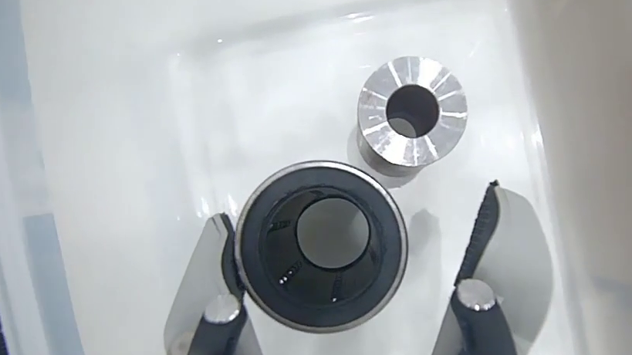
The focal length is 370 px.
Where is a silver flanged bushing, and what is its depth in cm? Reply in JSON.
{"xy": [412, 120], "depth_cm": 13.2}
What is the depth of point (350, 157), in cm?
17.6
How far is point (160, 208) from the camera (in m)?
0.174
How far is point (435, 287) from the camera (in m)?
0.178
